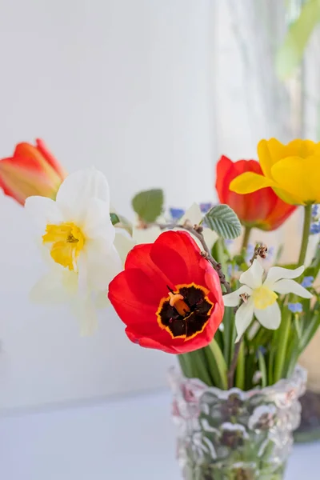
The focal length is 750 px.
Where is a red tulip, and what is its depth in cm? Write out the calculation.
Position in the image: (168, 295)
Endpoints: (155, 241), (186, 351)
Span in pixels = sqrt((186 - 155)**2 + (351 - 241)**2) = 114 px
Actual span ~ 6.6 cm
Distance from the camera = focal length * actual span / span in pixels = 750 * 6.6 / 114 = 43.4 cm
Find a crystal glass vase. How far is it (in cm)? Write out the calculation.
Position in the image: (236, 428)
Endpoints: (178, 434), (298, 422)
Span in pixels = sqrt((298 - 178)**2 + (434 - 422)**2) = 121 px
Actual span ~ 8.7 cm
Distance from the camera = focal length * actual span / span in pixels = 750 * 8.7 / 121 = 53.9 cm
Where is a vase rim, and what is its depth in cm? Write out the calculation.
Position in the image: (271, 389)
Endpoints: (170, 384), (305, 386)
Span in pixels = sqrt((305 - 170)**2 + (386 - 384)**2) = 135 px
Actual span ~ 9.8 cm
Distance from the camera = focal length * actual span / span in pixels = 750 * 9.8 / 135 = 54.4 cm
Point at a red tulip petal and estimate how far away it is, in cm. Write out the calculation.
Position in the image: (137, 301)
Endpoints: (123, 271), (151, 333)
Span in pixels = sqrt((151 - 123)**2 + (333 - 271)**2) = 68 px
Actual span ~ 3.9 cm
Distance from the camera = focal length * actual span / span in pixels = 750 * 3.9 / 68 = 43.0 cm
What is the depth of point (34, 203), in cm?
45.3
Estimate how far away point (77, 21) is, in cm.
69.0
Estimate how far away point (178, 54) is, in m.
0.73
